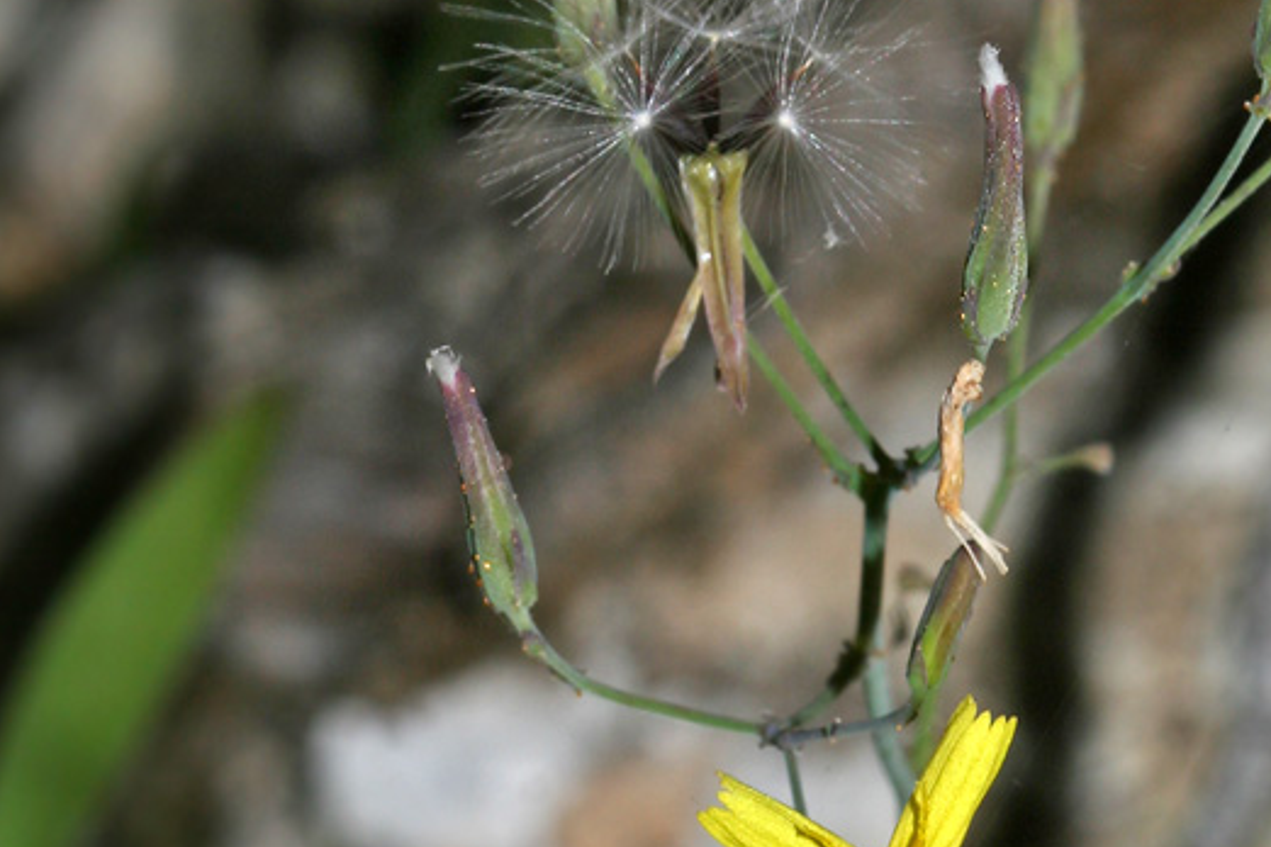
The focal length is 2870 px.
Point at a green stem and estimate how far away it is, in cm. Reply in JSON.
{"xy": [1242, 193], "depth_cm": 10.3}
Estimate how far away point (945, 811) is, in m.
0.10
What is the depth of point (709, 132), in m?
0.10
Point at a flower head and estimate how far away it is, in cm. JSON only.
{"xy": [687, 71], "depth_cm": 10.6}
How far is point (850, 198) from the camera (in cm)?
11.1
